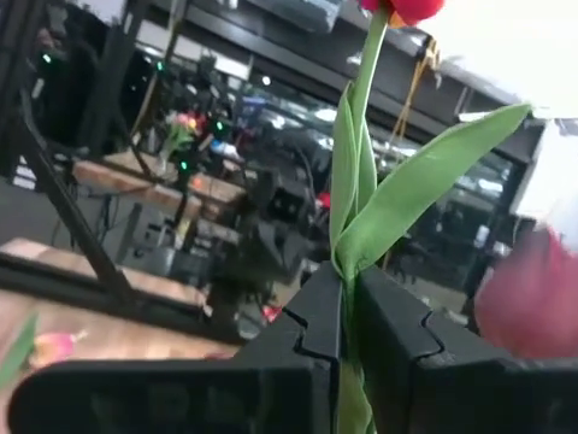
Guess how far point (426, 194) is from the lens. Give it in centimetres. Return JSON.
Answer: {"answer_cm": 10.7}
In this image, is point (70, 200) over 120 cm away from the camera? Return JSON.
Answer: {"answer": false}
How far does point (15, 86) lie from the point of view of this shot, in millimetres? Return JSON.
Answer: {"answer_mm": 496}
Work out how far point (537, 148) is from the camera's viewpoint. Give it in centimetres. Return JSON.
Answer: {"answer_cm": 456.1}
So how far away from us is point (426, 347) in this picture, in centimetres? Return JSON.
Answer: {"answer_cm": 6.1}
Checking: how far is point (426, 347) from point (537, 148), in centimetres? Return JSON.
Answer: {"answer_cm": 549.2}
